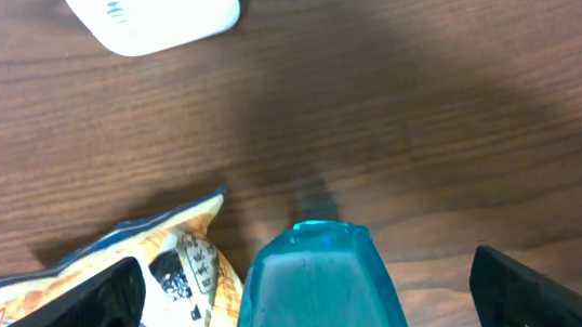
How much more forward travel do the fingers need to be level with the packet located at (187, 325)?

0.027 metres

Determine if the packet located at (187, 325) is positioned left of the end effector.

Yes

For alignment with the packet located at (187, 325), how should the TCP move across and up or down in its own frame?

0.045 metres left and 0.048 metres down

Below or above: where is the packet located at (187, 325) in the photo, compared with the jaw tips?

Below

